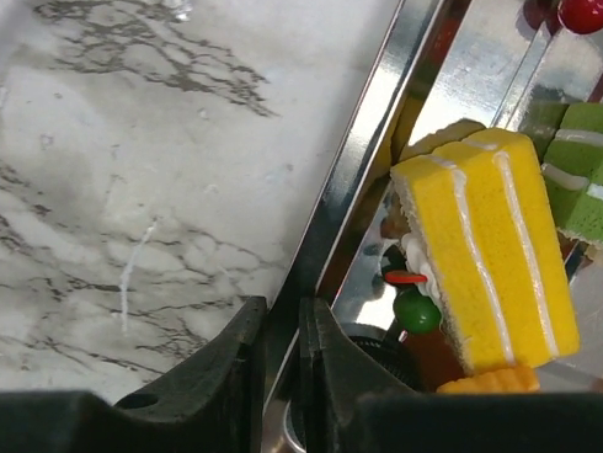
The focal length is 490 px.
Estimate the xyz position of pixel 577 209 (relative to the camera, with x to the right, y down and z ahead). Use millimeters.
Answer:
(71, -4, 122)

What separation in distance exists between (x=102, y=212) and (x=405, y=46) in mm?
102

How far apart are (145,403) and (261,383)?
0.167ft

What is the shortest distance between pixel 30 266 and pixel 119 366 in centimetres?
4.5

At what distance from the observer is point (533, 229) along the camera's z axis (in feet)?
0.41

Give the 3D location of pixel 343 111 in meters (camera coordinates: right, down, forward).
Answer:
(0.012, -0.034, 0.143)

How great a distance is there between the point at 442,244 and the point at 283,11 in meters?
0.08

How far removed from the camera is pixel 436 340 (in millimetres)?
154

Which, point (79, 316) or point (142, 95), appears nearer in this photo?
point (142, 95)

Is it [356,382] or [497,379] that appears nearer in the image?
[356,382]

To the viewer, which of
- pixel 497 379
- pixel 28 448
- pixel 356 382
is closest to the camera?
pixel 28 448

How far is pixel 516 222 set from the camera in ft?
0.41

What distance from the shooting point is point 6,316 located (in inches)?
6.40

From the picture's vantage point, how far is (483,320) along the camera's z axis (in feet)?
0.42

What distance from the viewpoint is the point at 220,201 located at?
0.495 ft

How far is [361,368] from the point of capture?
0.09 metres

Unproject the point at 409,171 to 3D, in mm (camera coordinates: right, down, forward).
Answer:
(29, -14, 130)

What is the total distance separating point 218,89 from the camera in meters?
0.14

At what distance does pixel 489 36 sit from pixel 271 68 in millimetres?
62

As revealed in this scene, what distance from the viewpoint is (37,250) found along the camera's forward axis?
0.511ft

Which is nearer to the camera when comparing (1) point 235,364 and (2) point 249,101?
(1) point 235,364

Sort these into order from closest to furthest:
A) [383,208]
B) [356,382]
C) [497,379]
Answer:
[356,382] → [497,379] → [383,208]

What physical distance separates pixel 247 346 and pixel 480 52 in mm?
104
